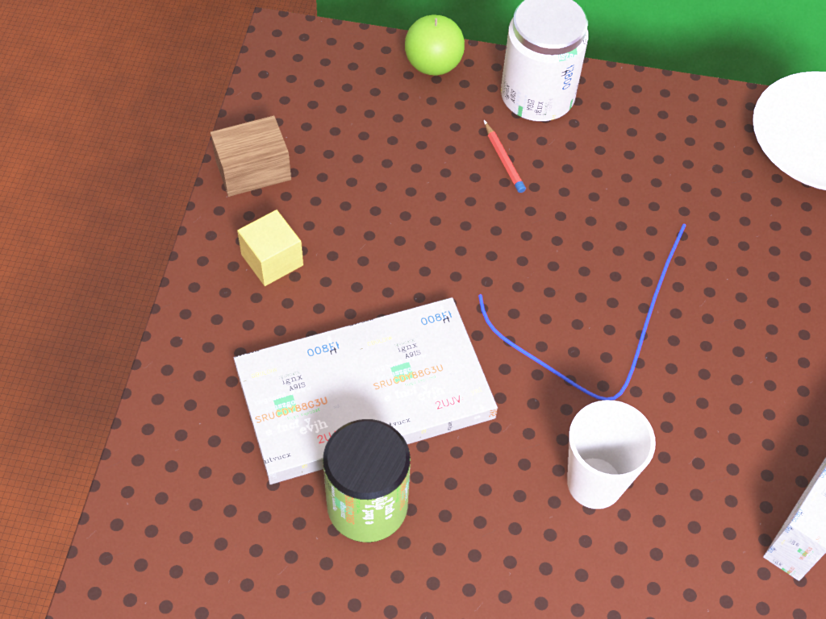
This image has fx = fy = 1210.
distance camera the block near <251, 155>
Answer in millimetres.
Relative to the camera, the block near <251, 155> sits at a depth of 1260 mm.
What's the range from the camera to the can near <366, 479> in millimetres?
In camera coordinates, the can near <366, 479> has a depth of 1010 mm.
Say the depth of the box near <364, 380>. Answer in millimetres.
From the viewpoint of this photo, the box near <364, 380> is 1154 mm away.
